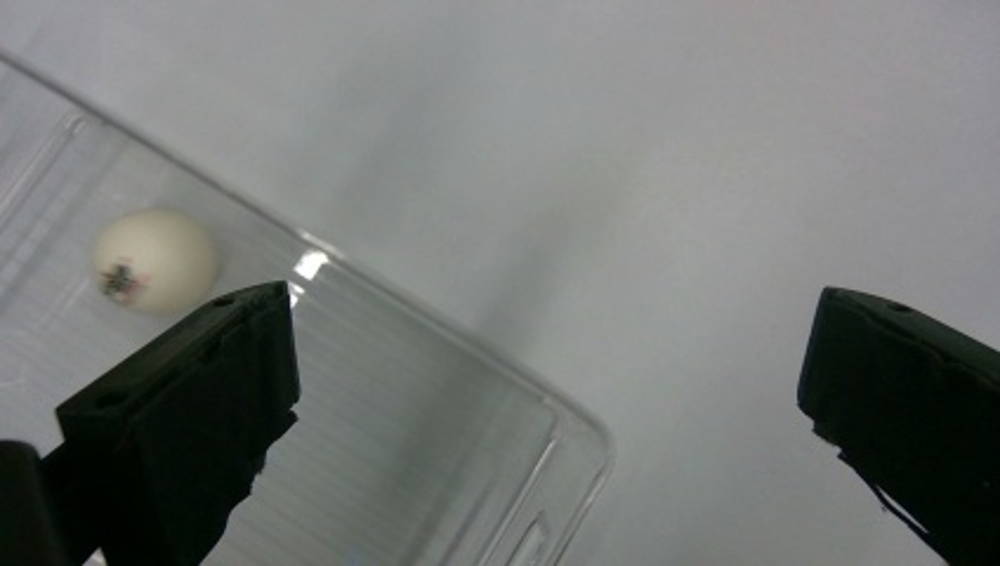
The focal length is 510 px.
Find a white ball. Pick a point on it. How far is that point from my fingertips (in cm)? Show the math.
Where the fingertips would meet: pixel (543, 317), depth ≈ 11.4 cm
White ball: pixel (154, 258), depth ≈ 21.5 cm
Ahead = object depth - fingertip depth = 21.5 - 11.4 = 10.1 cm
Right of the fingertips ≈ -15.6 cm
Down from the fingertips ≈ -1.8 cm
Distance = √(ahead² + right² + down²) = √(10.1² + (-15.6)² + (-1.8)²) = 18.7 cm
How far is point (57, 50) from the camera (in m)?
0.224
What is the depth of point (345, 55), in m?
0.227
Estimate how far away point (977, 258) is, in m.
0.225
